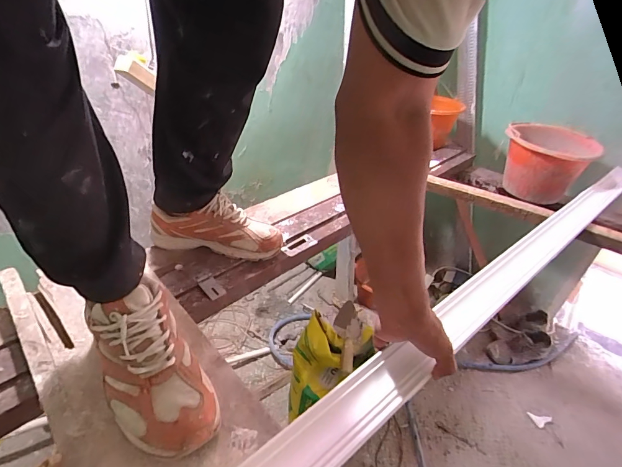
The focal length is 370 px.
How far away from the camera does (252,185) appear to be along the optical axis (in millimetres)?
1465

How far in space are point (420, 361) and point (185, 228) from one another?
0.499m

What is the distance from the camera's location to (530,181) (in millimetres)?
1226

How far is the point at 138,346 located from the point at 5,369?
255mm

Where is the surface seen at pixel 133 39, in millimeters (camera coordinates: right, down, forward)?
(-438, -480, 908)

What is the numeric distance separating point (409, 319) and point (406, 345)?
11.2cm

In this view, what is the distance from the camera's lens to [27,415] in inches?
19.45

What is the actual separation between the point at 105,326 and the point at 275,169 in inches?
46.56

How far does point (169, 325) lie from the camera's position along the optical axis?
18.16 inches

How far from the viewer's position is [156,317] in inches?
17.81

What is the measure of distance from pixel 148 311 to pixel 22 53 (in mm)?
282

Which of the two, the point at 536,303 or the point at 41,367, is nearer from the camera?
the point at 41,367

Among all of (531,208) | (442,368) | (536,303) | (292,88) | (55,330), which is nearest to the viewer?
(442,368)

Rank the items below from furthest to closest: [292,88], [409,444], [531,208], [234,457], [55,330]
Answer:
[292,88] > [409,444] > [531,208] > [55,330] > [234,457]

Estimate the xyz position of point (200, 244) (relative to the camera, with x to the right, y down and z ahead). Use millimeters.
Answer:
(-235, 25, 784)

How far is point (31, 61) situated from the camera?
0.938ft

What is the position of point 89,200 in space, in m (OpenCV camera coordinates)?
(-0.228, -0.034, 0.378)

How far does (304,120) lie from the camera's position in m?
1.551

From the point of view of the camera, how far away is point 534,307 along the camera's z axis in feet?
5.499

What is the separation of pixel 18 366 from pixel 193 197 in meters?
0.355

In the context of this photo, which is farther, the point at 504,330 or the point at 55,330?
the point at 504,330

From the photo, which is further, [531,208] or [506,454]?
[506,454]

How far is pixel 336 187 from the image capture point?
43.19 inches
